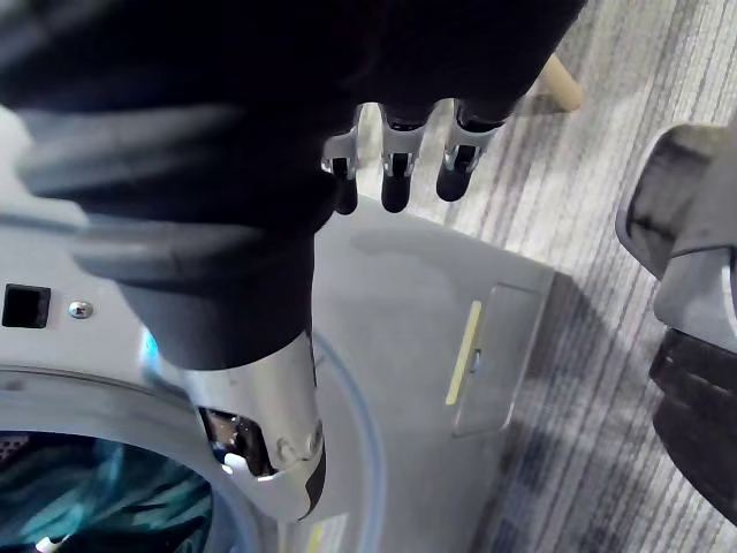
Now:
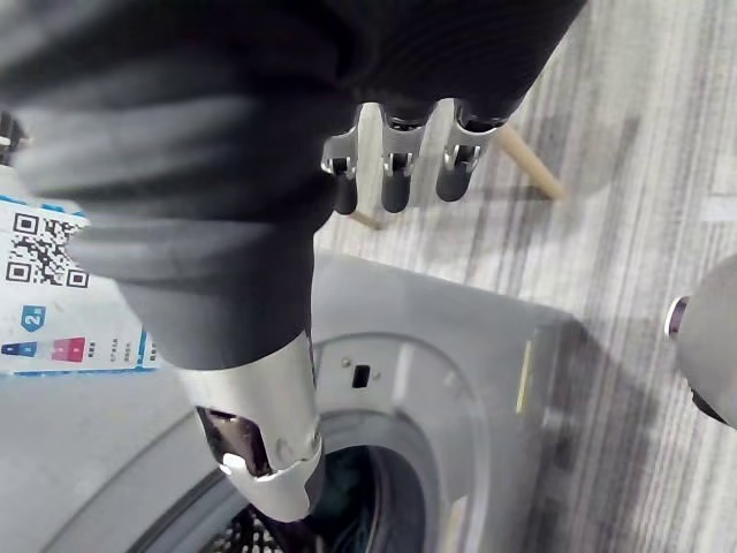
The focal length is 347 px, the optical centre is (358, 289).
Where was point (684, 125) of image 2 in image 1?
out of view
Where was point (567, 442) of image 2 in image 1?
[539, 453]
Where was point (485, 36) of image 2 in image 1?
on the gripper
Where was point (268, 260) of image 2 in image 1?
on the gripper
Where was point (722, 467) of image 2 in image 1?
out of view
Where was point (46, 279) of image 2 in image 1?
out of view
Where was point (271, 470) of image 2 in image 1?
on the gripper
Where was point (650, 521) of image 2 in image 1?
out of view
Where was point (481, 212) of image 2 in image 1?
hidden
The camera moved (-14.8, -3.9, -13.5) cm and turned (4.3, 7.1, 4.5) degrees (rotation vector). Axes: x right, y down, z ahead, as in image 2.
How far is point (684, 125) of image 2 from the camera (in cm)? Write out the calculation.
Match in image 1: out of view, so can't triangulate
Depth by eye ~ 45.3 cm
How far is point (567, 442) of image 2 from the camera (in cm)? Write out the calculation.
Match in image 1: (539, 453)
Lens distortion: small
Corrected for the turn = (539, 453) rotated by (-4.3, -7.1, -4.5) degrees = (506, 462)
Disparity in x = 506 - 567 = -61 px
Pixels from centre = 506 - 358 = 148 px
Depth = (focal length * move right - pixels from centre * move ahead) / disparity = (347 * (-14.8) - 148 * (-13.5)) / (-61) = (-5135.6 - (-1998)) / (-61) = -3137.6 / (-61) = 51.4 cm
